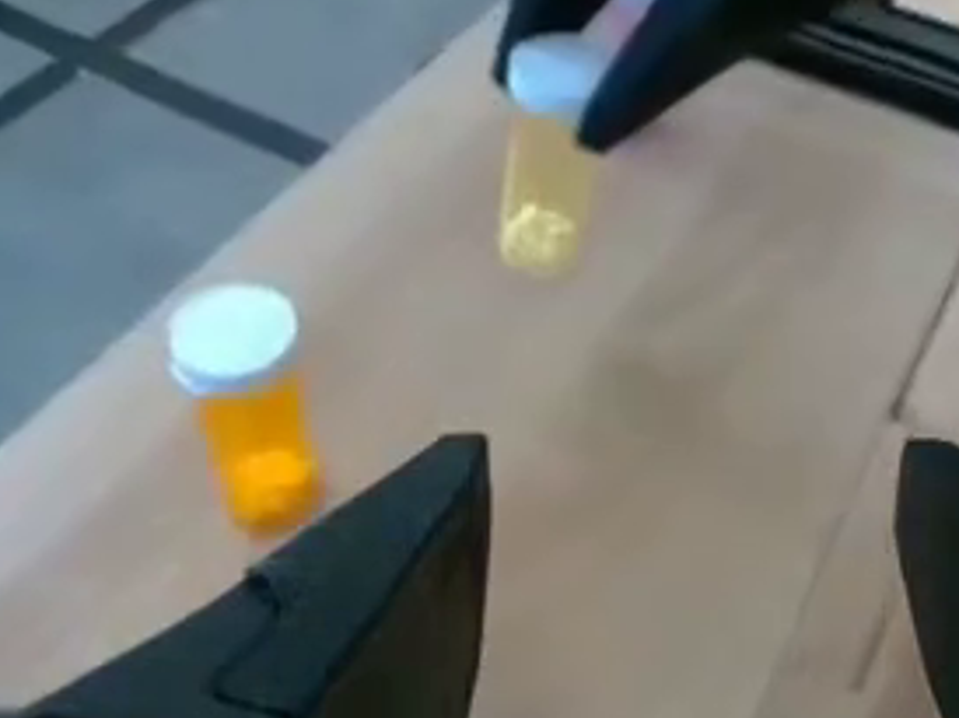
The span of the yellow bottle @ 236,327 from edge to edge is 2.2 cm.
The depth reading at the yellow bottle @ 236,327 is 24.0 cm.
